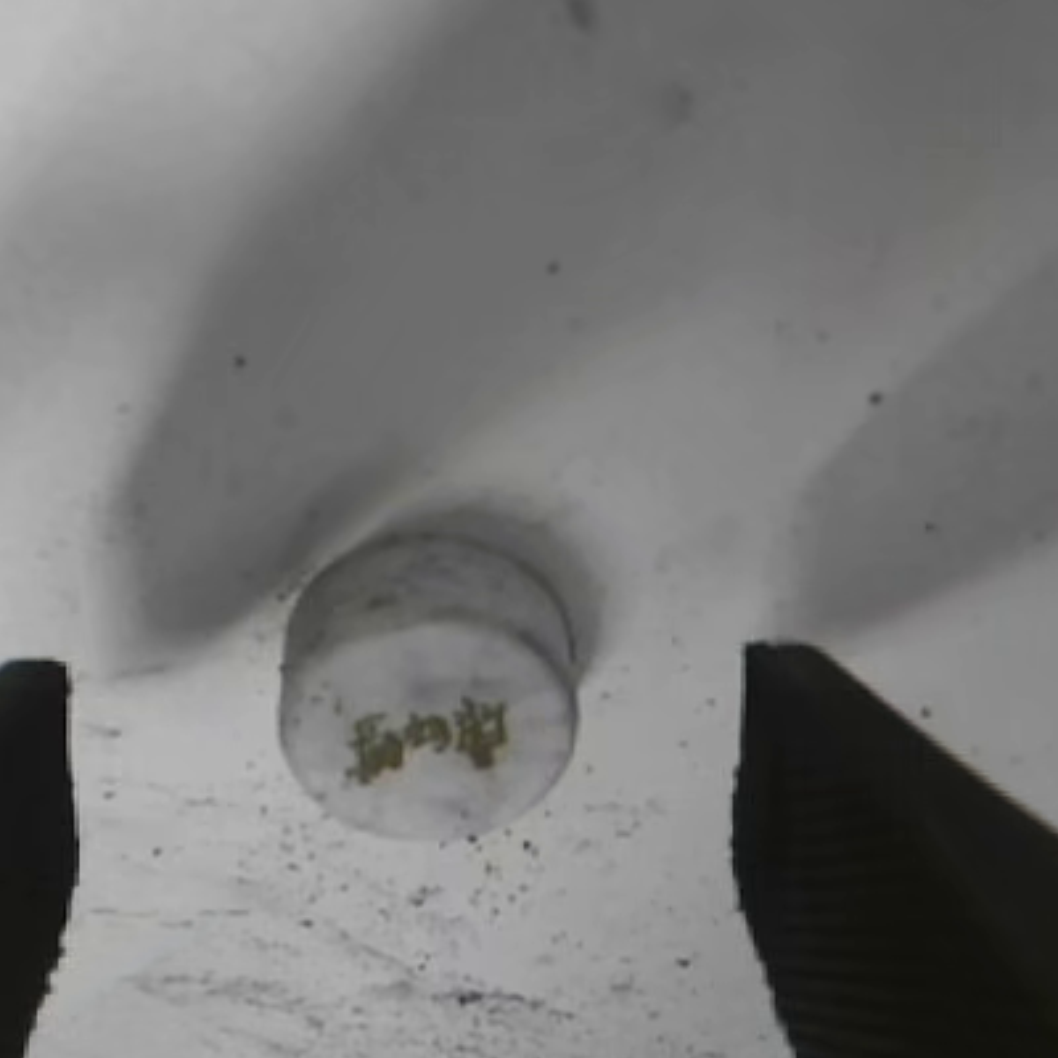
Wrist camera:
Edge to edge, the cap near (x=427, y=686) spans three centimetres.
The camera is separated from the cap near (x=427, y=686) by twelve centimetres.
